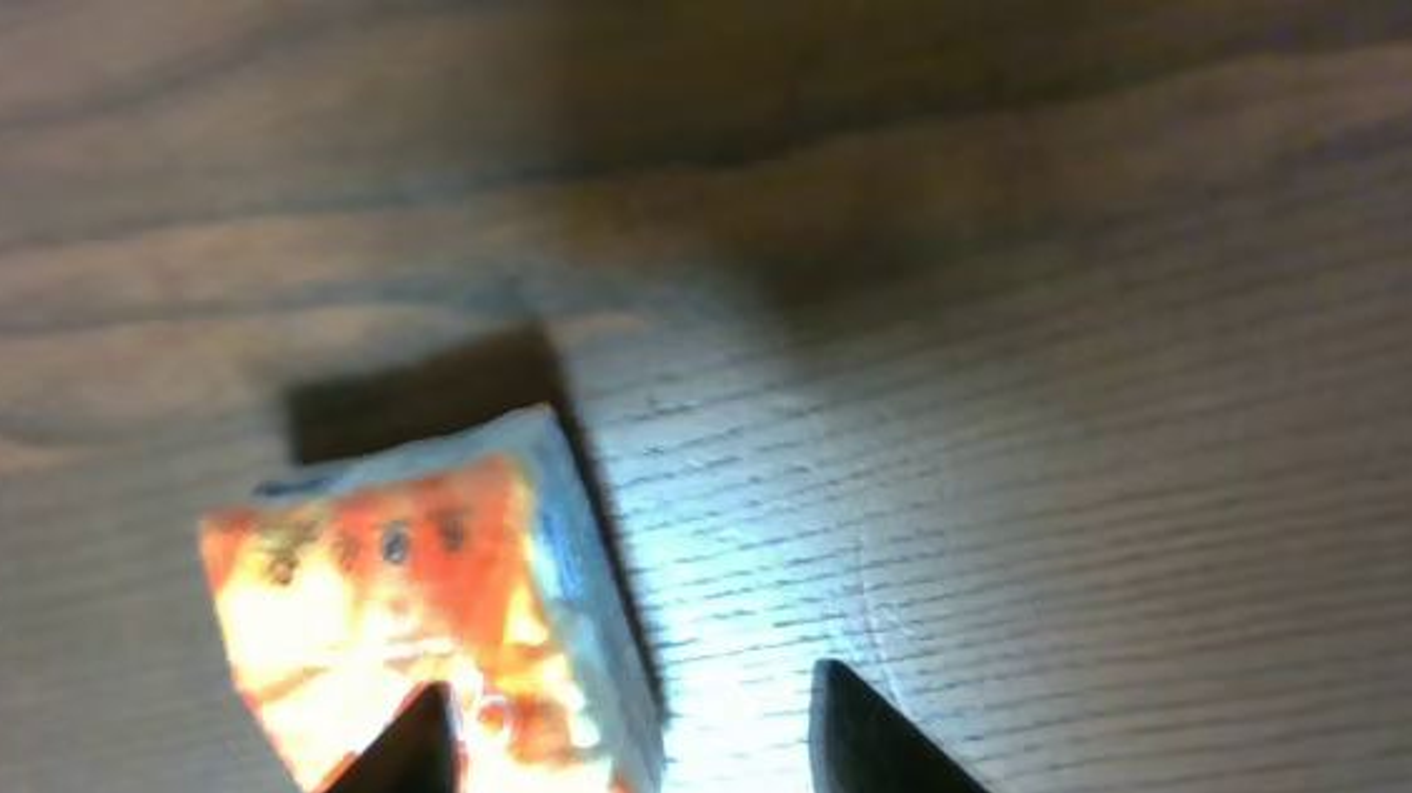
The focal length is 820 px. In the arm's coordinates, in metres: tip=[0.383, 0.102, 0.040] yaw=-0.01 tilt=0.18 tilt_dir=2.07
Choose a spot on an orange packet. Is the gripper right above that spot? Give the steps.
Orange packet: at (424, 601)
Where the gripper would land: (641, 572)
Error right in the image ~ -0.028 m
Error up in the image ~ 0.008 m (measured parallel to the ground, though from here the point appears below the landing spot)
Image right, in the arm's axes = (cos(yaw), sin(yaw)) = (cos(-0.01), sin(-0.01)) = (1.000, -0.010)
Image up, in the arm's axes = (-sin(yaw), cos(yaw)) = (0.010, 1.000)
Move = error right * image right + error up * image up = -0.028 * (1.000, -0.010) + 0.008 * (0.010, 1.000) = (-0.028, 0.008) m
New position = tip + move = (0.383, 0.102) + (-0.028, 0.008) = (0.355, 0.110) m
Length of the move = sqrt((-0.028)**2 + 0.008**2) = 0.029 m
Lined up (within 0.02 m)? 0.029 >= 0.02, so no
